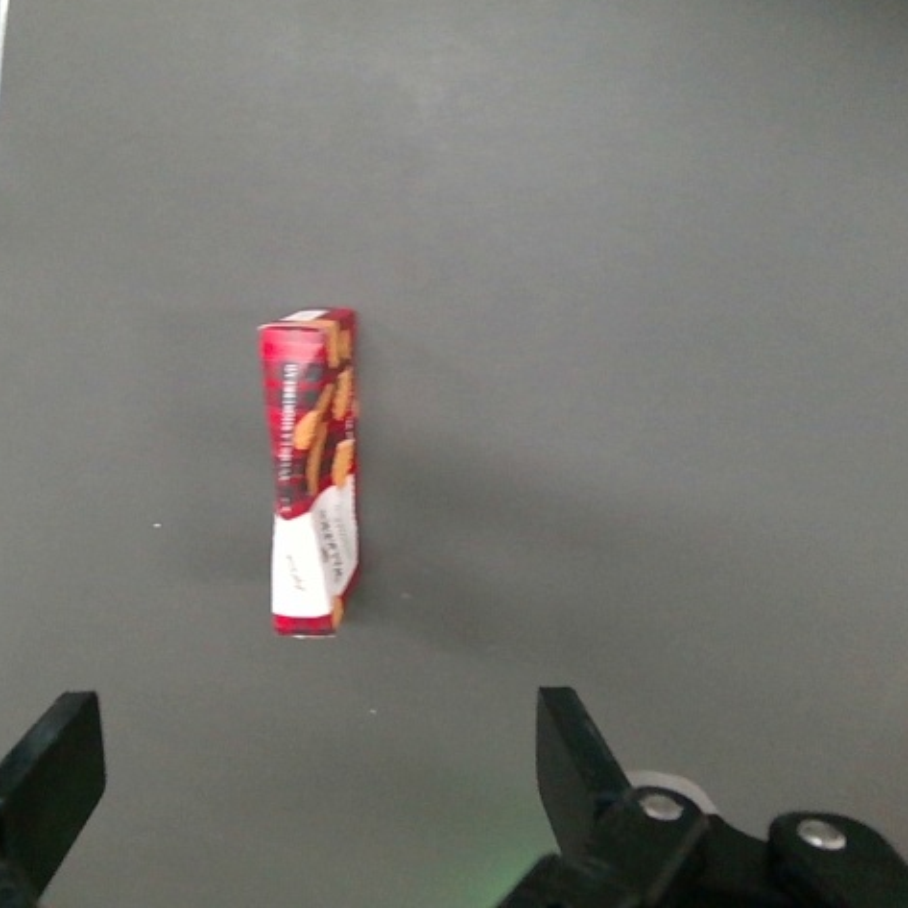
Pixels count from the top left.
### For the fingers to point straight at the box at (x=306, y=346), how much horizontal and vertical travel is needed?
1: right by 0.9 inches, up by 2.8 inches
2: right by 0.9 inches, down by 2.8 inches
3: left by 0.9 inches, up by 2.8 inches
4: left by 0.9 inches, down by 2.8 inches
3: left by 0.9 inches, up by 2.8 inches

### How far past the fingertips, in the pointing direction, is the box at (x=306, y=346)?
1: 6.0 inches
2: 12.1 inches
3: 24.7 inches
2: 12.1 inches

